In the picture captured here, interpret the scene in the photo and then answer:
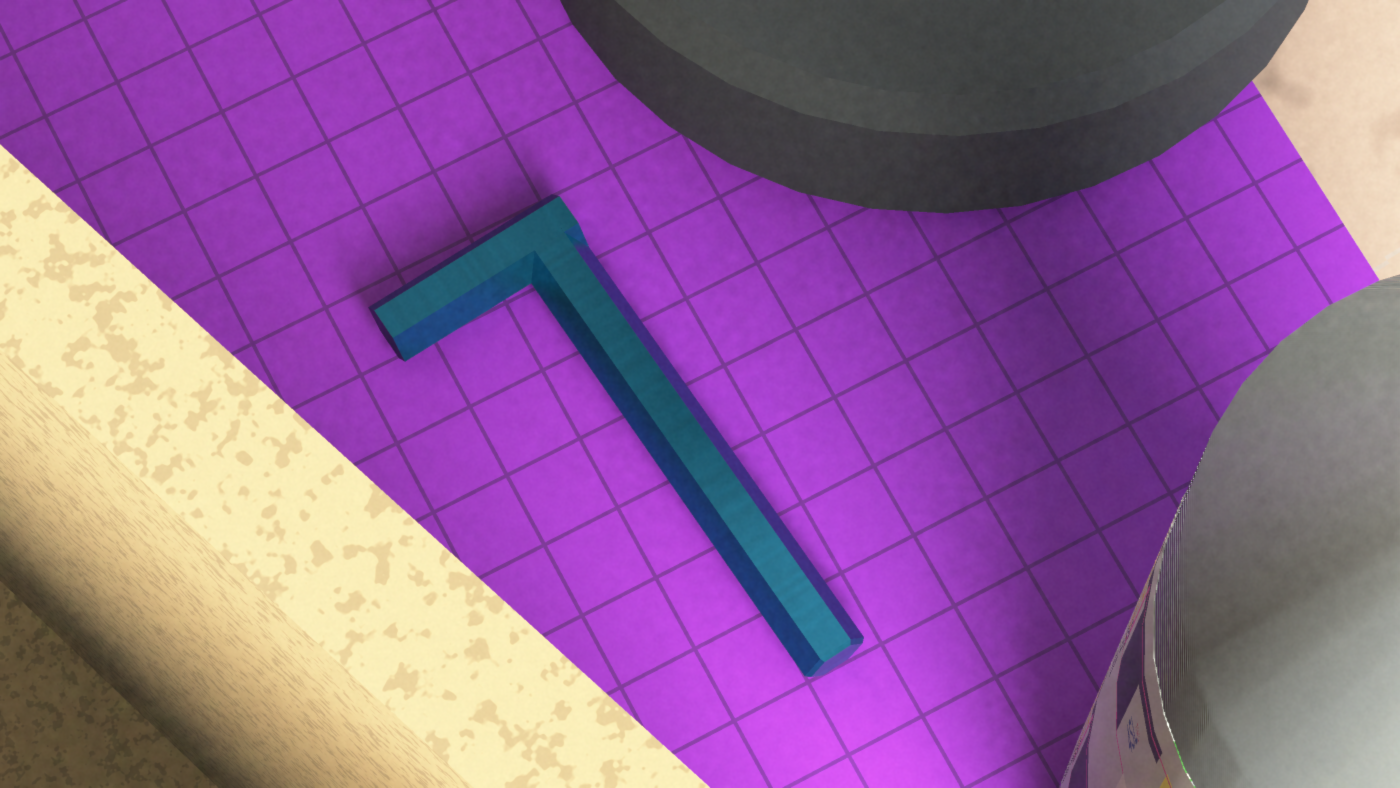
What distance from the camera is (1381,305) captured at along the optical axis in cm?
29.9

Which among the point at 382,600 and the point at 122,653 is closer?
the point at 382,600

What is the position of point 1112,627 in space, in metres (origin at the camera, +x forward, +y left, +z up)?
(0.445, -0.055, -0.031)

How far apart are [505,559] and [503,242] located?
0.043m

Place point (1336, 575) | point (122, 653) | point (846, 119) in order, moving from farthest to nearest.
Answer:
point (846, 119), point (122, 653), point (1336, 575)

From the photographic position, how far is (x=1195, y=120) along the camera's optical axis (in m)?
0.459

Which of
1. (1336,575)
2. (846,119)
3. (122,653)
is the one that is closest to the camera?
(1336,575)

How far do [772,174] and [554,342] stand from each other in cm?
3.8

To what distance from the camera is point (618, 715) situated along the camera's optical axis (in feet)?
0.713

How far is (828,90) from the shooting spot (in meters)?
0.434

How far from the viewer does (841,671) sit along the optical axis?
0.444m

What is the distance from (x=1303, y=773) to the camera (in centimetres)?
28.9

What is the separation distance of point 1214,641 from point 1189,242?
17.4cm

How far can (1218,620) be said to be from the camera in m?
0.295

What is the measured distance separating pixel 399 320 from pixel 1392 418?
0.201 metres

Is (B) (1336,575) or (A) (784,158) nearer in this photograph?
(B) (1336,575)

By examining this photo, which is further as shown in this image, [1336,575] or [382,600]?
[1336,575]

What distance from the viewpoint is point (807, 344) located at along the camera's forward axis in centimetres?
45.8

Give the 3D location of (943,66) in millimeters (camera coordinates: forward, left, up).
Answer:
(433, -32, 42)

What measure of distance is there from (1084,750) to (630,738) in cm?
17.7

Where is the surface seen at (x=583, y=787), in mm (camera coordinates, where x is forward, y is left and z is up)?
(216, 7, -25)

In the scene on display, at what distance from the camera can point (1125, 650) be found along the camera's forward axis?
349mm

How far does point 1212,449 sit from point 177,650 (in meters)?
0.097
